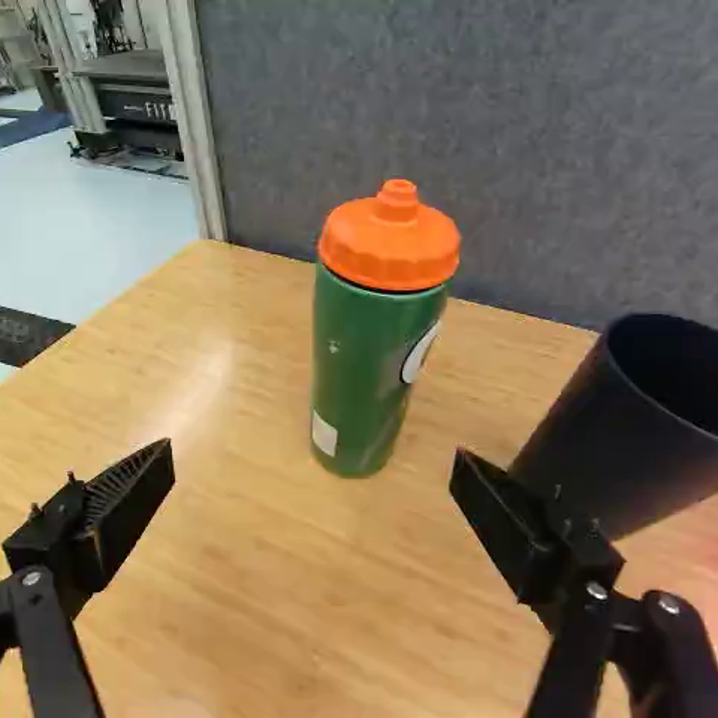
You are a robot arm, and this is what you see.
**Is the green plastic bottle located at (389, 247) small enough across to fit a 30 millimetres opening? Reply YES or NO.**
NO

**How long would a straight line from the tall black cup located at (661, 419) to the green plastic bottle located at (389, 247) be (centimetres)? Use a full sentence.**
The distance from the tall black cup located at (661, 419) to the green plastic bottle located at (389, 247) is 13.7 centimetres.

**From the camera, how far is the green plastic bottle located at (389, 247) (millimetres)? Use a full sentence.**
From where the picture was taken, the green plastic bottle located at (389, 247) is about 161 millimetres away.

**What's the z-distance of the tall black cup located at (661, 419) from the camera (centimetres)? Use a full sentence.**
The distance from the camera to the tall black cup located at (661, 419) is 14.7 centimetres.

